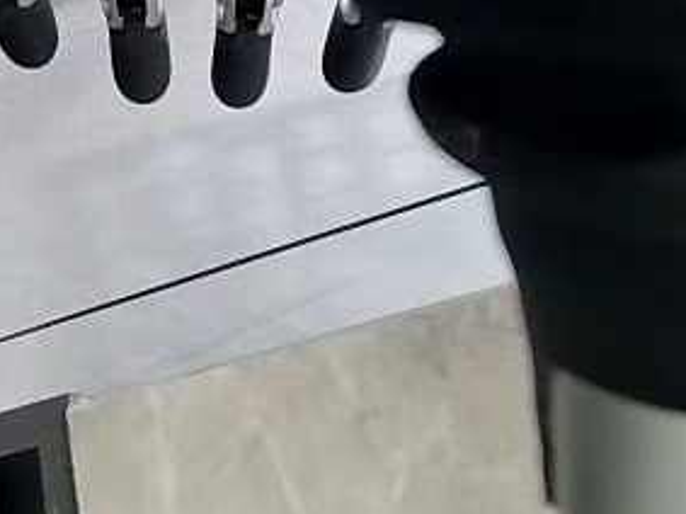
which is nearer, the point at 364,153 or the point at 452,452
The point at 452,452

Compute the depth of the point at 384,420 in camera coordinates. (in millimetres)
Approximately 258 mm

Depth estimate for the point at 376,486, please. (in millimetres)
Approximately 253 mm

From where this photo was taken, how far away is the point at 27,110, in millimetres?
Approximately 823 mm

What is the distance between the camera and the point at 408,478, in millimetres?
Approximately 253 mm

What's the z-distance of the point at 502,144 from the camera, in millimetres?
Approximately 64 mm

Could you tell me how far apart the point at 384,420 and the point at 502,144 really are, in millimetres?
Approximately 203 mm

